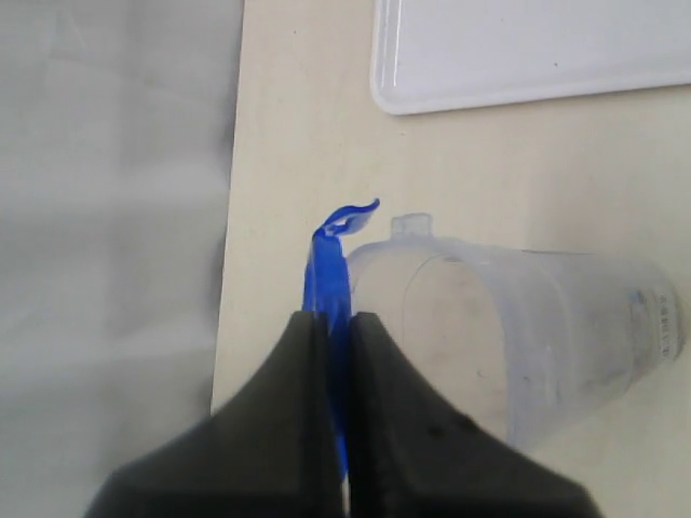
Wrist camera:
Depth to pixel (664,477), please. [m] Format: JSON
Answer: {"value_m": 0.259}
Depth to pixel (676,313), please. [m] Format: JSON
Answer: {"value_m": 0.252}
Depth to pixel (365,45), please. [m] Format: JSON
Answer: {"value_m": 0.417}
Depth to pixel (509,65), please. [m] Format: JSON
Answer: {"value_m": 0.323}
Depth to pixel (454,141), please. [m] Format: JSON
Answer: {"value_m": 0.353}
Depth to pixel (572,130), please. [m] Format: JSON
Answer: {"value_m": 0.295}
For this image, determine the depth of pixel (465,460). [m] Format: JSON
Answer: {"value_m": 0.063}
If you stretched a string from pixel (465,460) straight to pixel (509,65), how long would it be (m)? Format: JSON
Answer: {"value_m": 0.302}
